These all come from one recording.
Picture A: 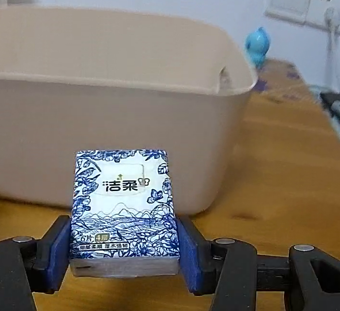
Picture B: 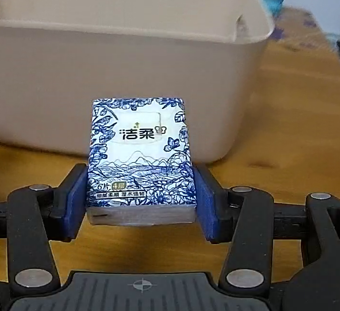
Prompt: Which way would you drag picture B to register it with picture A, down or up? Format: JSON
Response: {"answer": "down"}

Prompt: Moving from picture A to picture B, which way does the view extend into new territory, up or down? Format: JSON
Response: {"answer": "down"}

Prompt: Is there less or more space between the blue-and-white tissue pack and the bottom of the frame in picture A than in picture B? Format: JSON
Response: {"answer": "less"}

